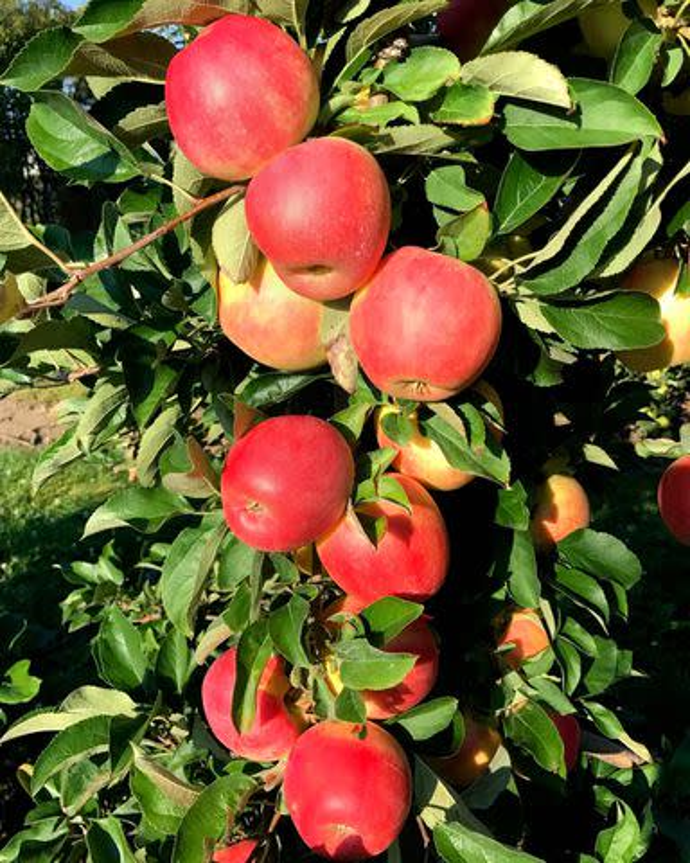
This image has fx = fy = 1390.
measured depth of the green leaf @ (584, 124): 689 millimeters.
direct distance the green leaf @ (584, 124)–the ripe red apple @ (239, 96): 172 millimeters.
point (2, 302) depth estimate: 699 millimeters.
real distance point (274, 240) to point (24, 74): 146 millimeters.
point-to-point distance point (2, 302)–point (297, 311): 150 millimeters.
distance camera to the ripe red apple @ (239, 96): 655 millimeters.
